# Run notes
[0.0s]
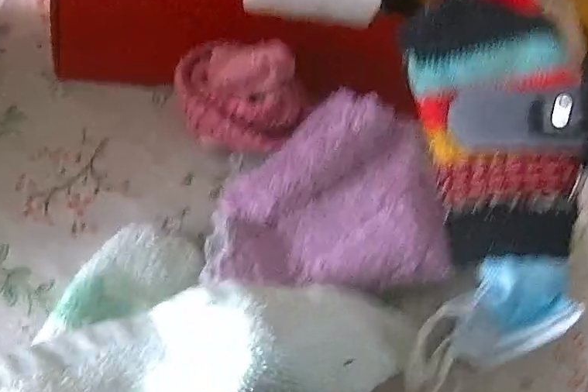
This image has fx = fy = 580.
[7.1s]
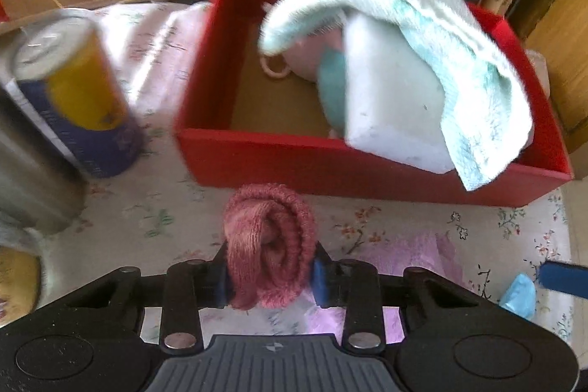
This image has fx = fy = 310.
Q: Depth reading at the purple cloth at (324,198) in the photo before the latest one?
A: Its depth is about 238 millimeters.
